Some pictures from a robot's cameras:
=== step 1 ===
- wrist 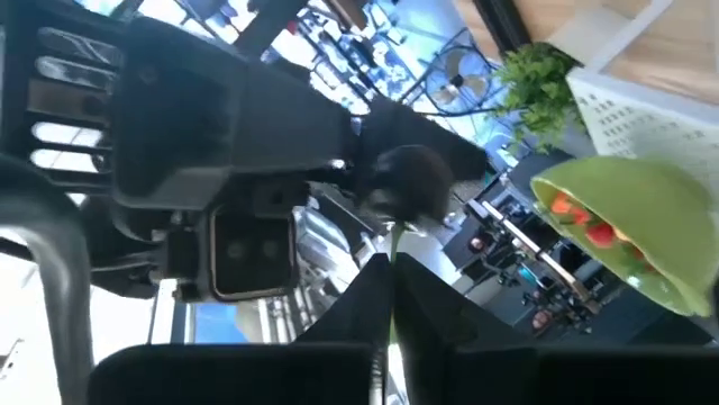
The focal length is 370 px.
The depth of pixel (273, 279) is 18.7 centimetres.
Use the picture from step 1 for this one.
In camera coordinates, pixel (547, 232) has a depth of 337.3 centimetres.
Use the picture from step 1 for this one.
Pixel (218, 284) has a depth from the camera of 16.6 centimetres.
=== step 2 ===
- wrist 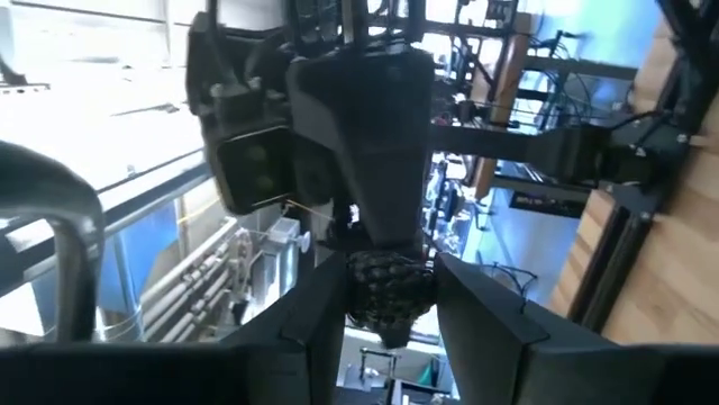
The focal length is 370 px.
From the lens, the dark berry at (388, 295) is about 10.0 centimetres away.
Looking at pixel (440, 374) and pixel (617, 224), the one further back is pixel (440, 374).
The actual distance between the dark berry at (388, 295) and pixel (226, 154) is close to 12.5 centimetres.
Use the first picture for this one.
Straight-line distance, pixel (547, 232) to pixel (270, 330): 269.8 centimetres.
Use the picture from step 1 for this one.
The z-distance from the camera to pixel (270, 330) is 324.8 centimetres.
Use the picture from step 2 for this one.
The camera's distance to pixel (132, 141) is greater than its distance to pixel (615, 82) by 46.8 centimetres.
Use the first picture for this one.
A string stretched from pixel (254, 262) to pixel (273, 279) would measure 1.4 centimetres.
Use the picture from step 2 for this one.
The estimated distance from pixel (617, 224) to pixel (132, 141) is 283.5 centimetres.
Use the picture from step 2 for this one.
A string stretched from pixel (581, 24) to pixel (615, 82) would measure 110.3 centimetres.
